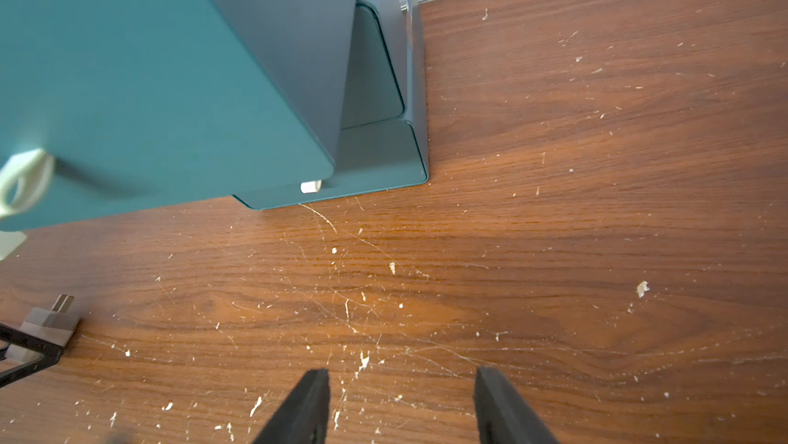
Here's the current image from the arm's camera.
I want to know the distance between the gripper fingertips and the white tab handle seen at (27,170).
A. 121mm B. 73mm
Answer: A.
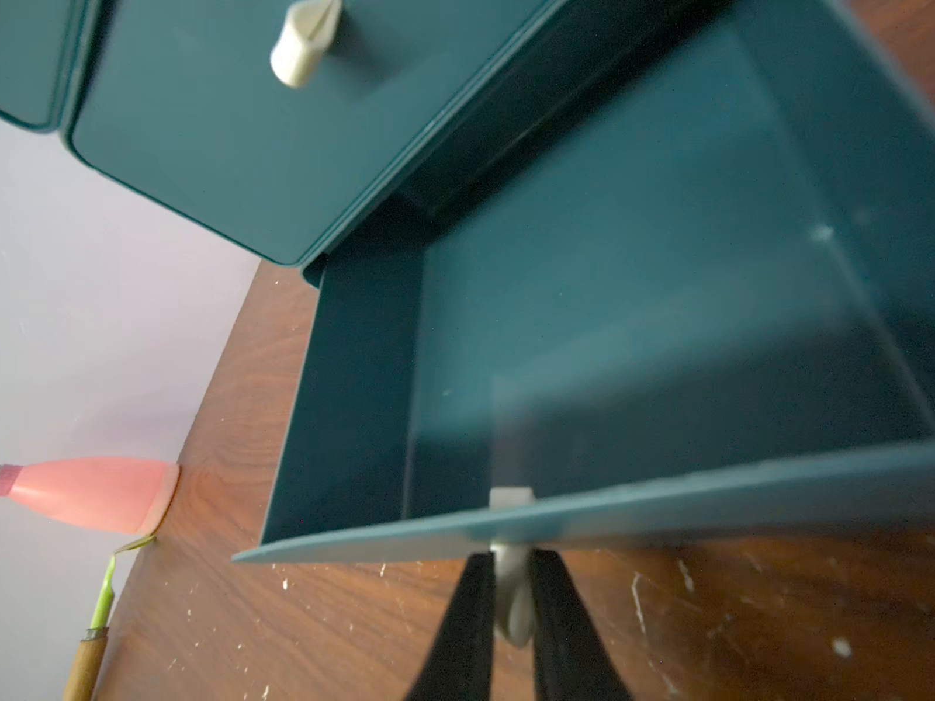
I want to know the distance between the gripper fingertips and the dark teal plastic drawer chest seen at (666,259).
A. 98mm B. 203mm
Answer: A.
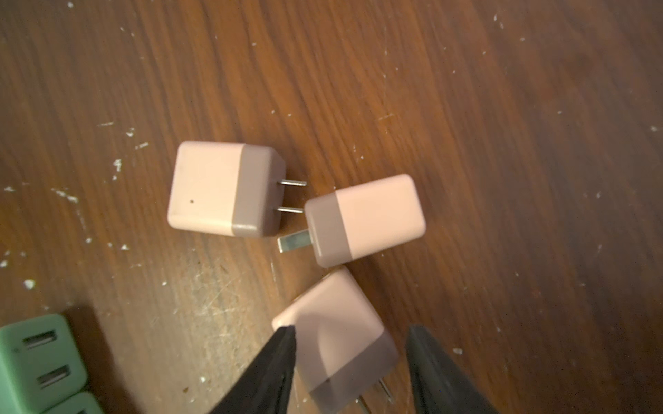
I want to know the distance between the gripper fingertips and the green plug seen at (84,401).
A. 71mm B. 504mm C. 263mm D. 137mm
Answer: D.
